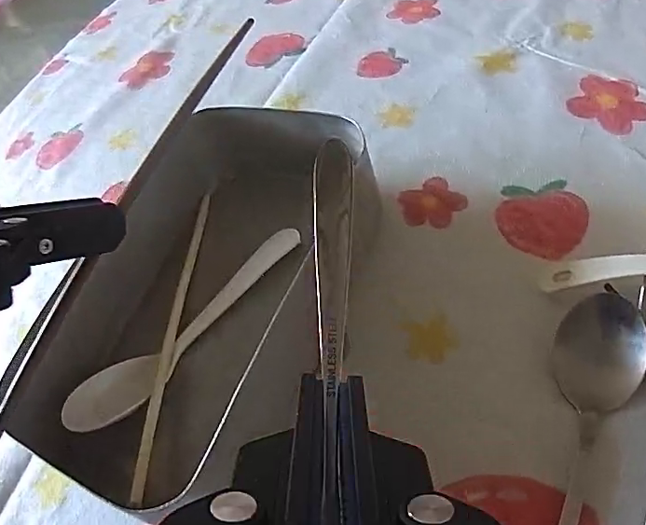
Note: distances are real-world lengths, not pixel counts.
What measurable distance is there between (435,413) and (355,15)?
0.343 meters

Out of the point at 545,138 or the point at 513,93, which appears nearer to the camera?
the point at 545,138

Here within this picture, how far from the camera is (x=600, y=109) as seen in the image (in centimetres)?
31.6

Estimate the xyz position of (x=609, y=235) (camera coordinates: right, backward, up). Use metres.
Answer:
(0.144, -0.264, 0.013)

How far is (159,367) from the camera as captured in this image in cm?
27.1

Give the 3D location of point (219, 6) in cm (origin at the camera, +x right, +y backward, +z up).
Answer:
(-10.4, -52.8, 25.4)

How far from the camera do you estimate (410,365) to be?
253 mm

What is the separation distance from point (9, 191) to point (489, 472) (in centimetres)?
42.2

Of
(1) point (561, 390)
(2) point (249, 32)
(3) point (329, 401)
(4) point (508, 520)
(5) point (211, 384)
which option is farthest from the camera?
(2) point (249, 32)

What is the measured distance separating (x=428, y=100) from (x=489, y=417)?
21.3 cm

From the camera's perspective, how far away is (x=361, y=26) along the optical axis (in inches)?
17.12

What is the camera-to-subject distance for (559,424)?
218mm

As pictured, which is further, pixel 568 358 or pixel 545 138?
pixel 545 138

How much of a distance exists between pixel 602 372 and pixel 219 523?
19.5cm

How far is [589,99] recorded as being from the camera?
323 mm

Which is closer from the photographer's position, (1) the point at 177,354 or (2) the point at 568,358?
(2) the point at 568,358

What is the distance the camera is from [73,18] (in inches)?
25.40

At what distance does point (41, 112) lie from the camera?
1.641ft

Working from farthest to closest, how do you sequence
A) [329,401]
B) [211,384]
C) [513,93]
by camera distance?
[513,93], [211,384], [329,401]

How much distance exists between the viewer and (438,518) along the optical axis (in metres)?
0.077

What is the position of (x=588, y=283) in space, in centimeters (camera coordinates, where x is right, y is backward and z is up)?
(12.6, -25.2, -1.0)

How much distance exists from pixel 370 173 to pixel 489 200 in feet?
0.222

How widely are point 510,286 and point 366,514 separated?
20.0cm
